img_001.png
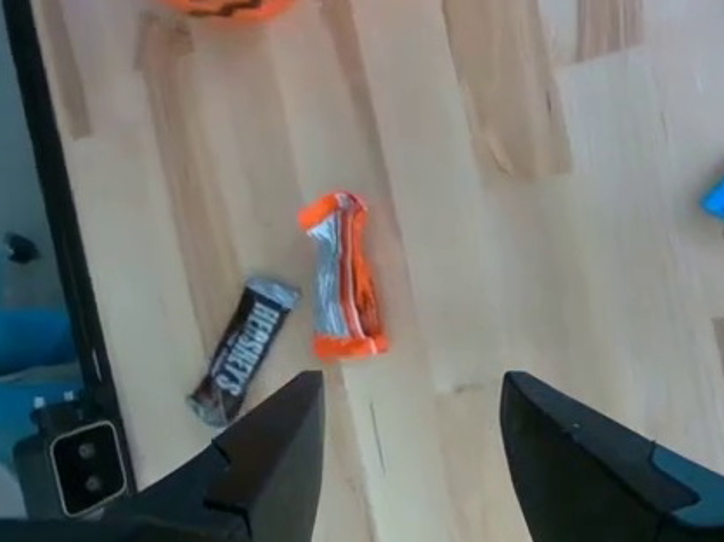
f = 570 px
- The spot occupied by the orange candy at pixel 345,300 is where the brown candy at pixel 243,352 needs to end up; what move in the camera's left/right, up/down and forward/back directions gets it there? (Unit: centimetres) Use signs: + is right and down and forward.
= (+5.5, -2.7, -2.4)
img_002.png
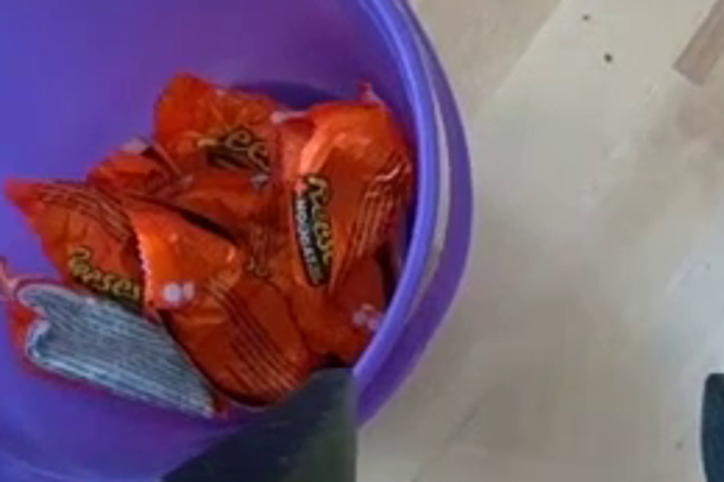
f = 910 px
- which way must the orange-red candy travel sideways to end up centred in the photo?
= right
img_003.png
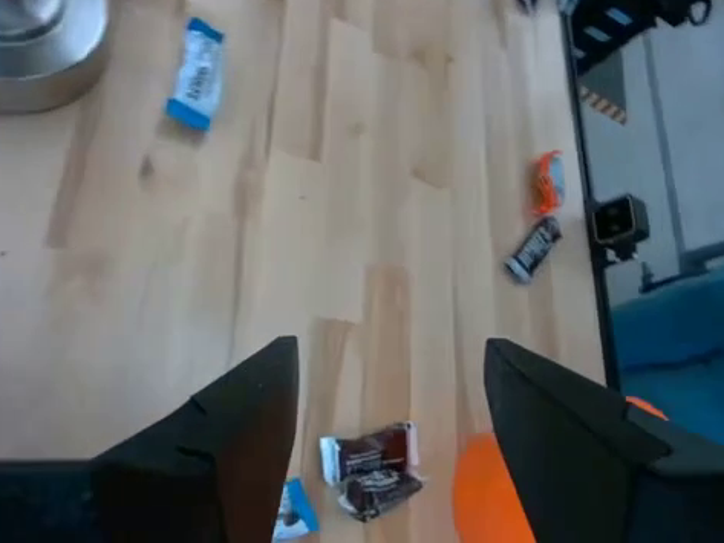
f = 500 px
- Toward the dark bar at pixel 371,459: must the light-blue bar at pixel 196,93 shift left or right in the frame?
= right
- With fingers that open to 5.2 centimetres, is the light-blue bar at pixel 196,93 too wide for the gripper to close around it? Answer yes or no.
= No
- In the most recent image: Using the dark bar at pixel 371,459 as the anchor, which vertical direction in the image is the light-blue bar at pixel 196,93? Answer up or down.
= up
